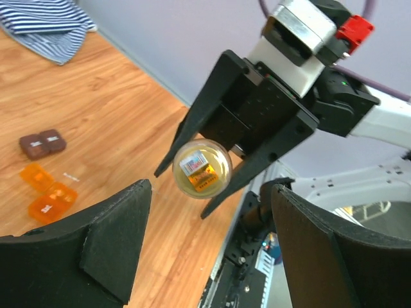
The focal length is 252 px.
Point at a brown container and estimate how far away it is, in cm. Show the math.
Location: (42, 143)
Opposite edges: (39, 133), (46, 156)
Size in pixels = sqrt((46 - 39)^2 + (156 - 133)^2) = 24 px
Real size ≈ 4.0 cm
Distance from the camera = focal length * real size / size in pixels = 252 * 4.0 / 24 = 42.0 cm
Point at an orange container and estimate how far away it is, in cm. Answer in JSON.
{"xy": [48, 193], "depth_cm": 36.1}
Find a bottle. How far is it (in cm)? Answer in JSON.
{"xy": [202, 168], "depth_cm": 17.5}
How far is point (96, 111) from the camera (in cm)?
52.3
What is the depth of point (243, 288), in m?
0.461
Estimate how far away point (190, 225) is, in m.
0.486
